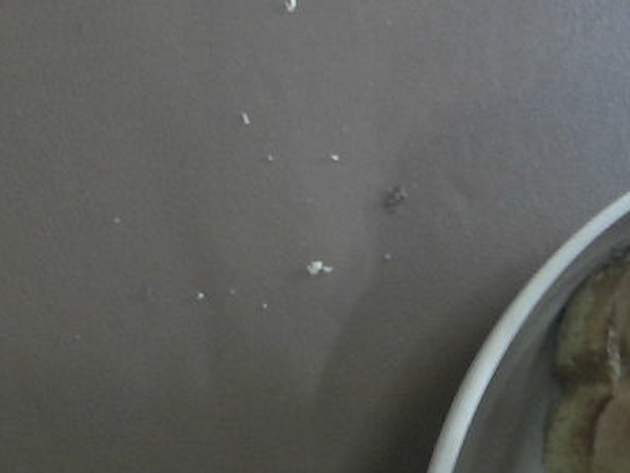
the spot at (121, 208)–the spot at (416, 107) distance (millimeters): 68
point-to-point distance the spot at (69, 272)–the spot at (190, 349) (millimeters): 28
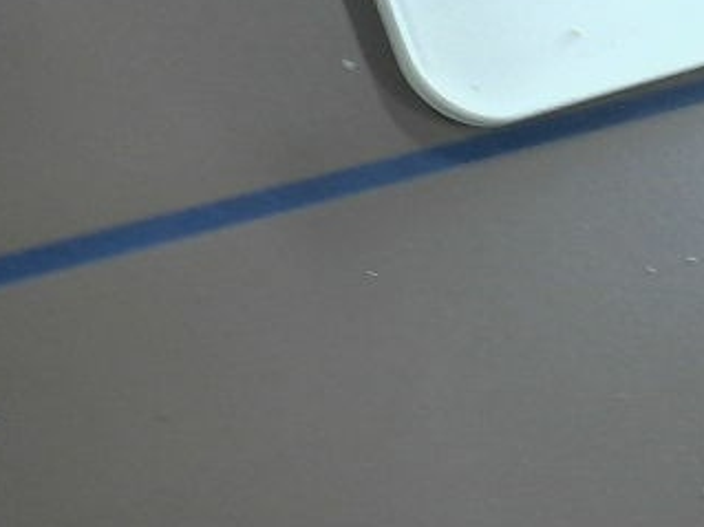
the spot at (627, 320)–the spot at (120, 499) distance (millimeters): 202
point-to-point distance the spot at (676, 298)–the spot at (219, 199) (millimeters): 184
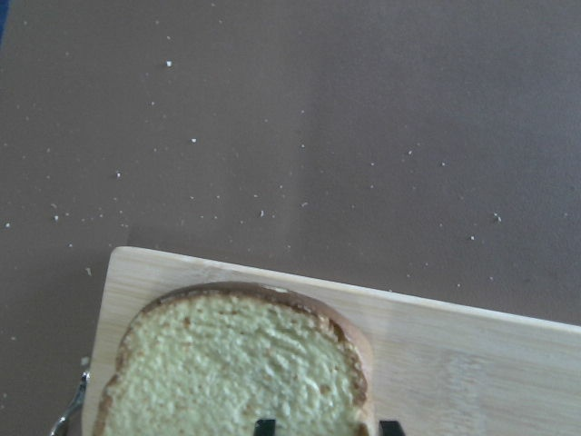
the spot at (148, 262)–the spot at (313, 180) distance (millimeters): 86
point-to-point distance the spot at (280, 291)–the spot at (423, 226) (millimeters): 72
